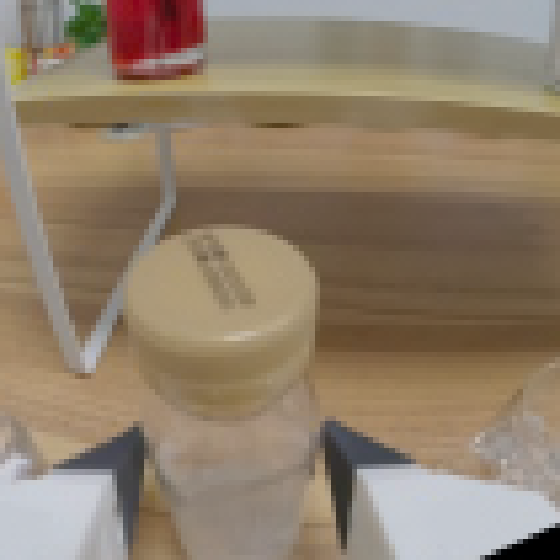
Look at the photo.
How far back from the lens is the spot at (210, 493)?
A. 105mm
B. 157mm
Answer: A. 105mm
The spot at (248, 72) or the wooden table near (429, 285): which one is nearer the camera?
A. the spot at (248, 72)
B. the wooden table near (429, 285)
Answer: A. the spot at (248, 72)
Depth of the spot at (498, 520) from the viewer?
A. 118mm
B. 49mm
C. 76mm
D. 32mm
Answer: C. 76mm
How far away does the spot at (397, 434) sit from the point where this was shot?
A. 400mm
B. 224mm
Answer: B. 224mm
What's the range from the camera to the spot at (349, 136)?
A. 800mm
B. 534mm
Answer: B. 534mm
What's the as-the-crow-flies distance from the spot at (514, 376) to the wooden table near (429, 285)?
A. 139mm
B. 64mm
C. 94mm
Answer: C. 94mm
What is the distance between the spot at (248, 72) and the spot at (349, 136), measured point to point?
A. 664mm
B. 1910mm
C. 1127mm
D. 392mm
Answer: D. 392mm
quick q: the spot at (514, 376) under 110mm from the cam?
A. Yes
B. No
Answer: B. No
